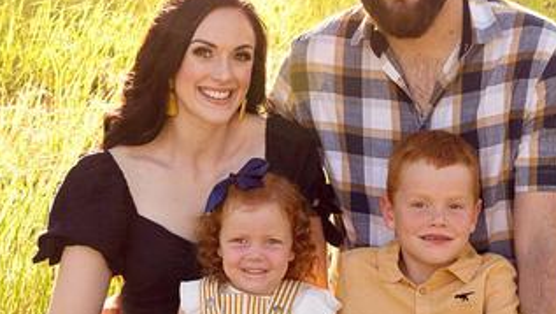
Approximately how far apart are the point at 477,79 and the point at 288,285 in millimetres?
827

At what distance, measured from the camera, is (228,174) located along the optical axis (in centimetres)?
360

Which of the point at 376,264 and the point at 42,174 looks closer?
the point at 376,264

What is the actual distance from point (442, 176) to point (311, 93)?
741 mm

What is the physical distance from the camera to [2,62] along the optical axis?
21.3ft

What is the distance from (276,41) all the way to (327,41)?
9.41 feet

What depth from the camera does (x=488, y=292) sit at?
3.29m

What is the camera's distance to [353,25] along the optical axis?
12.5ft

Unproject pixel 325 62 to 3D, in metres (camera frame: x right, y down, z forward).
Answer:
(0.14, -0.29, 3.80)

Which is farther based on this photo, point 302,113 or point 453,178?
point 302,113

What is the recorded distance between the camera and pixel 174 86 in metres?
3.61

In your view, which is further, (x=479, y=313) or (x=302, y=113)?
(x=302, y=113)

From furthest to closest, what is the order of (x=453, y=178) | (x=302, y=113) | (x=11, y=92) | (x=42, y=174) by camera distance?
(x=11, y=92) > (x=42, y=174) > (x=302, y=113) > (x=453, y=178)

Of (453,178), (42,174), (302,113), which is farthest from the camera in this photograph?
(42,174)

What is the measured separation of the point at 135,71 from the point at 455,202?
3.33ft

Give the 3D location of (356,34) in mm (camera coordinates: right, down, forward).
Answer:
(237, -369, 3745)

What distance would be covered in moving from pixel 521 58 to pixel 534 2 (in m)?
4.98

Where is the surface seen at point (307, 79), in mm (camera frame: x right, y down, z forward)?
(92, -238, 3850)

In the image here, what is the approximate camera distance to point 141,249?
11.6 feet

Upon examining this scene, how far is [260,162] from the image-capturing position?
3.36 meters

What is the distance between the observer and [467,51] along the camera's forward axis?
3587mm

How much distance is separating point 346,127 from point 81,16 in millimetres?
3848

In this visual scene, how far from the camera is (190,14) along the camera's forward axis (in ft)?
11.6
